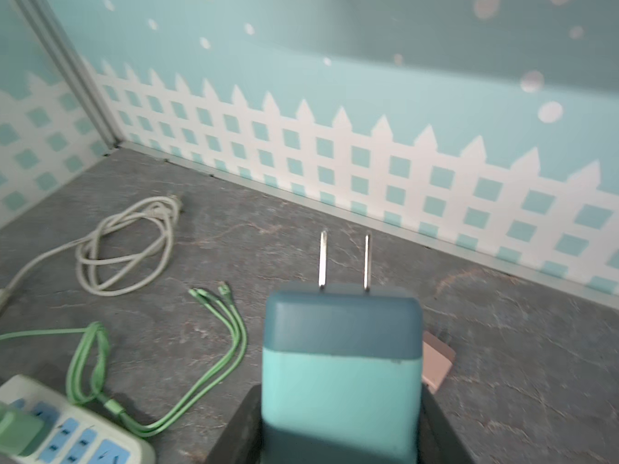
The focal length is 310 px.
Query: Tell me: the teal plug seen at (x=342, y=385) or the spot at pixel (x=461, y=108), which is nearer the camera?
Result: teal plug seen at (x=342, y=385)
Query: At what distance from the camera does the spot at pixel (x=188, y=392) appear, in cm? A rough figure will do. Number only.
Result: 35
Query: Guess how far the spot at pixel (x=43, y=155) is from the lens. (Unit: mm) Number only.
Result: 664
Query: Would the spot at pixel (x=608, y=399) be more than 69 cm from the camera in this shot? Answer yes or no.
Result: No.
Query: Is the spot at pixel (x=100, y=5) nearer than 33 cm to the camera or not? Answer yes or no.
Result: No.
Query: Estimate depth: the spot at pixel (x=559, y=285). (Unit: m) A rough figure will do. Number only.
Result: 0.39
